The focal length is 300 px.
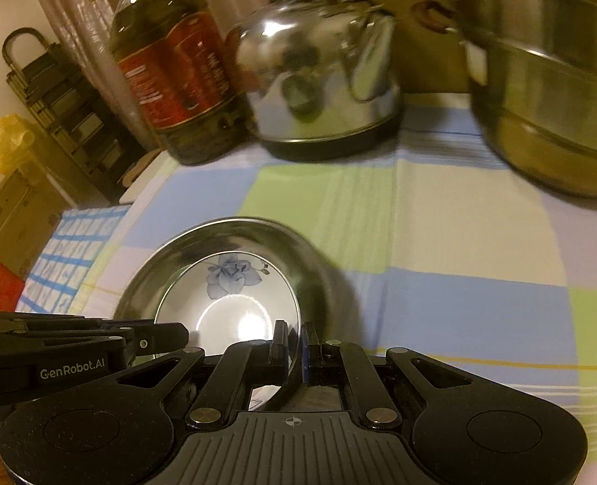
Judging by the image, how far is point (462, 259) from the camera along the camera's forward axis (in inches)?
9.09

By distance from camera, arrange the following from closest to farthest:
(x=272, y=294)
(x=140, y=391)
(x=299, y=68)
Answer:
(x=140, y=391) < (x=272, y=294) < (x=299, y=68)

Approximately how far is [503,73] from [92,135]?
90.28 inches

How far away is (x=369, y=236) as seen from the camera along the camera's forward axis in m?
0.278

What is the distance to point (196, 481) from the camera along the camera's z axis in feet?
0.115

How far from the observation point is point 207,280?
0.186 meters

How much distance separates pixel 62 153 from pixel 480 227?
83.67 inches

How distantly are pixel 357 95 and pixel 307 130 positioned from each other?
79 mm

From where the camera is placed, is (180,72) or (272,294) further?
(180,72)

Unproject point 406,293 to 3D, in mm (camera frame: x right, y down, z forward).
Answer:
(87, 41, 229)

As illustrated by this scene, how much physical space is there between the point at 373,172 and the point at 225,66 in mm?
264

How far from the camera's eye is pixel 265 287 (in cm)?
17.4

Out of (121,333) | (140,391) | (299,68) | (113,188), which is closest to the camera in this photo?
(140,391)

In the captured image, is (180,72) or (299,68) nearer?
(299,68)

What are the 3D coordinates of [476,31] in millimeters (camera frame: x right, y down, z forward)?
(177, -213, 204)

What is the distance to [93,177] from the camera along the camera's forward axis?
5.481 feet

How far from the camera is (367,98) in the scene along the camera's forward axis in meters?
0.300

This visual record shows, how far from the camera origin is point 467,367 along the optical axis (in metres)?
0.175

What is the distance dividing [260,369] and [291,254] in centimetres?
16.3

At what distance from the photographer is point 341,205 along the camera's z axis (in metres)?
0.314

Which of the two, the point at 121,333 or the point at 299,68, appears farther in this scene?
the point at 299,68

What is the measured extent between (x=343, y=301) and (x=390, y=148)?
0.709 ft

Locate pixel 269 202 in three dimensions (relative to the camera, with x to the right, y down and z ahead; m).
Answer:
(-0.033, -0.046, 0.348)
